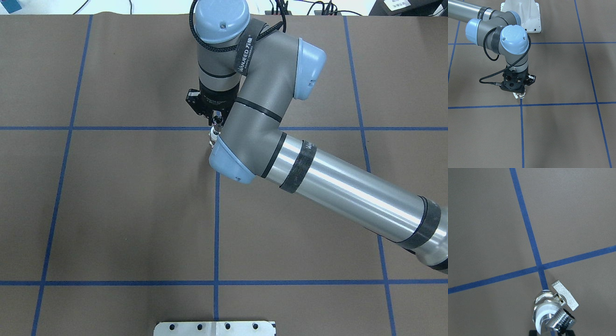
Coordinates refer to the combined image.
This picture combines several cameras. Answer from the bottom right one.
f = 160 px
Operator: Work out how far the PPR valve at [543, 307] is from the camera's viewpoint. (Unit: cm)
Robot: 19.3 centimetres
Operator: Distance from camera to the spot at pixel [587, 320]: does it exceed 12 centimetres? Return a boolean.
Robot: true
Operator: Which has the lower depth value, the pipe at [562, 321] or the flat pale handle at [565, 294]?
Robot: the pipe
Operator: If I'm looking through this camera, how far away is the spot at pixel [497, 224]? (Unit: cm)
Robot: 28.4 centimetres
